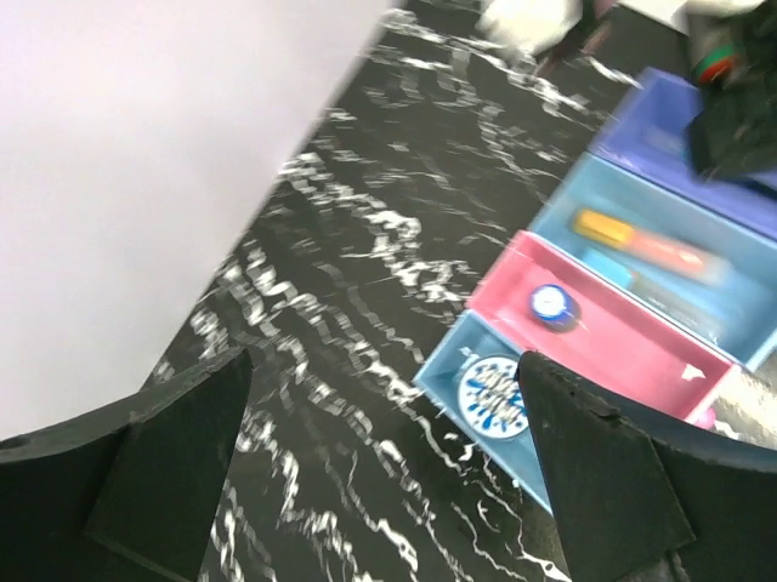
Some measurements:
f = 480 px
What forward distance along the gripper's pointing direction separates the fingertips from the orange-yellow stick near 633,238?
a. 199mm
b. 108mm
a.
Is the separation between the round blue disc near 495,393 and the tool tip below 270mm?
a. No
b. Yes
b.
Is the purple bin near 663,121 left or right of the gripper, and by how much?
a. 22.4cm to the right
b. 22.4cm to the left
a.
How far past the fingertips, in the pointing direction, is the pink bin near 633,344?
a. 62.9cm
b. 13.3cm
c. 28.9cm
b.
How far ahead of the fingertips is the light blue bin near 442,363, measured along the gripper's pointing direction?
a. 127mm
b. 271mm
a.
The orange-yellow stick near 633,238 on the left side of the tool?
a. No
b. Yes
a.
